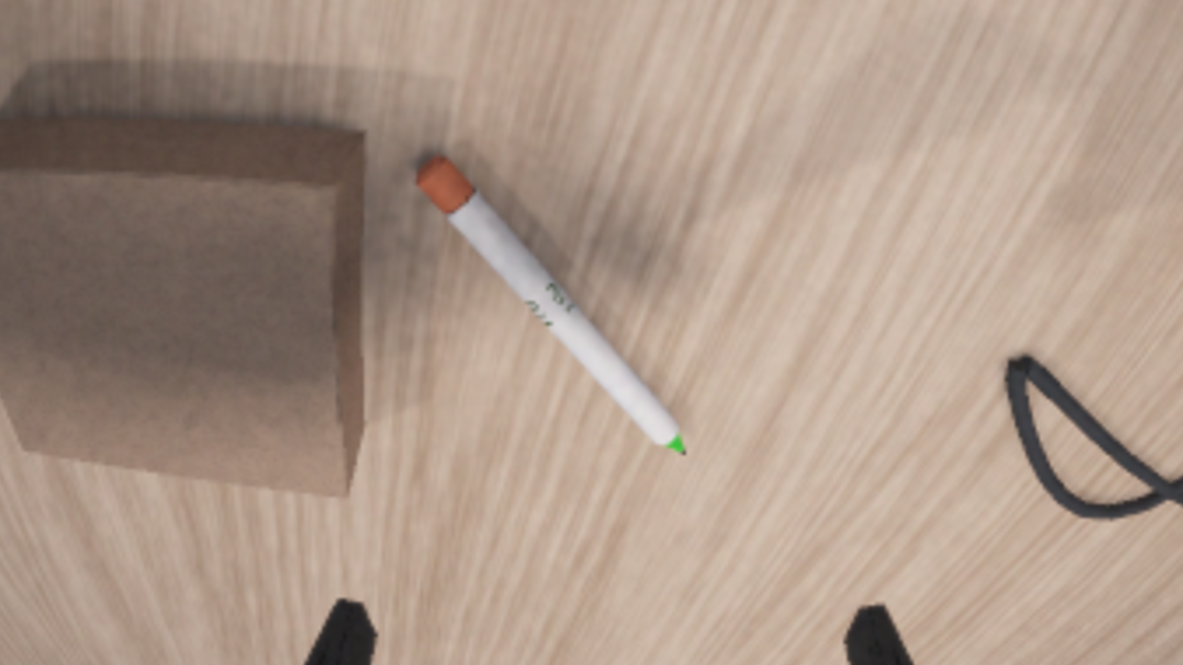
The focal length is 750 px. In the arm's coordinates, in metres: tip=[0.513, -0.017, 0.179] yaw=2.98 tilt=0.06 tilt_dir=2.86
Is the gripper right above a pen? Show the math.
Pen: pixel (544, 299)
Where the gripper would land: (591, 327)
Offset right in the image ≈ -0.012 m
Offset up in the image ≈ 0.011 m
Image right, in the arm's axes = (cos(yaw), sin(yaw)) = (cos(2.98), sin(2.98)) = (-0.987, 0.161)
Image up, in the arm's axes = (-sin(yaw), cos(yaw)) = (-0.161, -0.987)
Move = offset right * image right + offset up * image up = -0.012 * (-0.987, 0.161) + 0.011 * (-0.161, -0.987) = (0.010, -0.013) m
New position = tip + move = (0.513, -0.017) + (0.010, -0.013) = (0.523, -0.030) m
Length of the move = sqrt(0.010^2 + (-0.013)^2) = 0.016 m
Lined up (within 0.02 m)? 0.016 < 0.02, so yes
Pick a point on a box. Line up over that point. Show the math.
Box: pixel (169, 292)
Where the gripper would land: (591, 327)
Offset right in the image ≈ -0.093 m
Offset up in the image ≈ 0.032 m
Image right, in the arm's axes = (cos(yaw), sin(yaw)) = (cos(2.98), sin(2.98)) = (-0.987, 0.161)
Image up, in the arm's axes = (-sin(yaw), cos(yaw)) = (-0.161, -0.987)
Move = offset right * image right + offset up * image up = -0.093 * (-0.987, 0.161) + 0.032 * (-0.161, -0.987) = (0.087, -0.047) m
New position = tip + move = (0.513, -0.017) + (0.087, -0.047) = (0.600, -0.064) m
Length of the move = sqrt(0.087^2 + (-0.047)^2) = 0.099 m
Lined up to begin with (within 0.02 m)? 0.099 >= 0.02, so no
